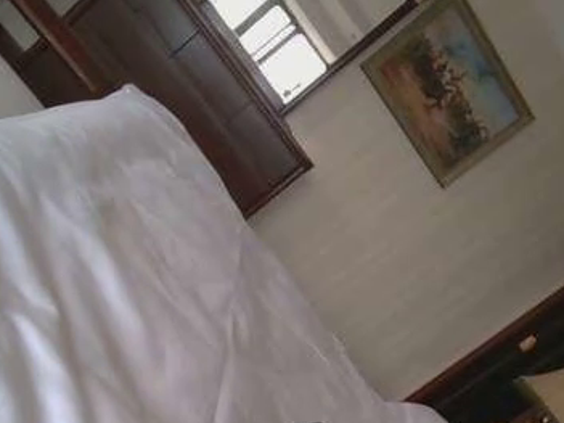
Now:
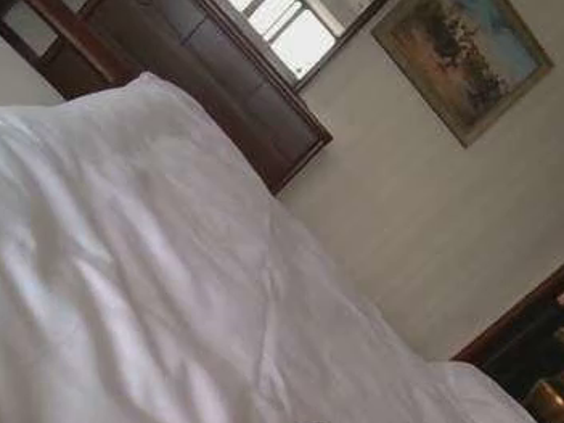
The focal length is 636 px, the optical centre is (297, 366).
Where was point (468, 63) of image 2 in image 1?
[452, 106]
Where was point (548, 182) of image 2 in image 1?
[520, 230]
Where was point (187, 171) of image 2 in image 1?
[158, 199]
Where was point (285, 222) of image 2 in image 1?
[256, 254]
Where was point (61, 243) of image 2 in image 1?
out of view
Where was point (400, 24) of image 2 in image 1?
[390, 62]
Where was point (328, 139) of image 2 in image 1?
[309, 166]
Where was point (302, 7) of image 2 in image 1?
[296, 31]
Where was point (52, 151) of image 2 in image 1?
[6, 183]
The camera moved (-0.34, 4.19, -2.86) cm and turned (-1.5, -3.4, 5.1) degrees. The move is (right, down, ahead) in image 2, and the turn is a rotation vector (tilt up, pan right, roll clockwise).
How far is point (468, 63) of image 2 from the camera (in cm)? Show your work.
In image 1: (452, 106)
Lens distortion: small
Without the rotation = (452, 106) rotated by (1.5, 3.4, -5.1) degrees = (469, 67)
Shift in y = 67 - 63 = 4 px, too small to triangulate
Depth by eye ~ 332.3 cm
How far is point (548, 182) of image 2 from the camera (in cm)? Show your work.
In image 1: (520, 230)
Lens distortion: small
Without the rotation = (520, 230) rotated by (1.5, 3.4, -5.1) degrees = (551, 188)
Shift in y = 188 - 182 = 6 px, too small to triangulate
Depth by eye ~ 361.7 cm
